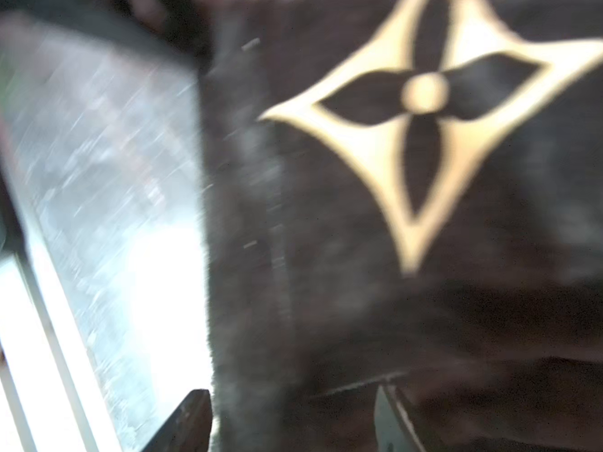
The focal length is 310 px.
Relative to the gripper, the star motif at (369, 145) is on the right.
Seen from the wrist camera, the star motif at (369, 145) sits off the gripper axis vertically, at 5.8 cm up.
The forward offset of the star motif at (369, 145) from the gripper's fingertips along the gripper's axis is 9.2 cm.
